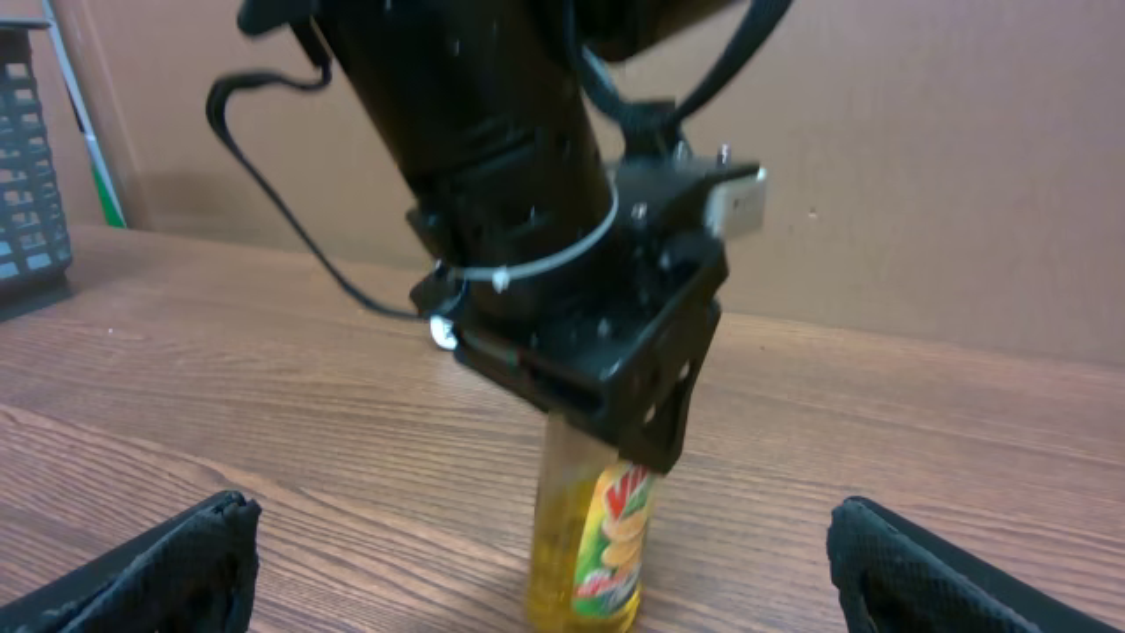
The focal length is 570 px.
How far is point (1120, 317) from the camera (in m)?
0.50
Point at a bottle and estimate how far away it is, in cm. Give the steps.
Location: (595, 489)
Endpoints: (534, 520), (644, 537)
Apparent span = √((644 - 534)² + (537 - 520)²) = 111 px
True span ≈ 4.8 cm
Distance from the camera = focal length · true span / apparent span = 570 · 4.8 / 111 = 24.6 cm
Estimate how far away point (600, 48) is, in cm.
15.7
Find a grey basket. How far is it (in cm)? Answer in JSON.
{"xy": [32, 222], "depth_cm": 57.5}
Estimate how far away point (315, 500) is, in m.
0.36
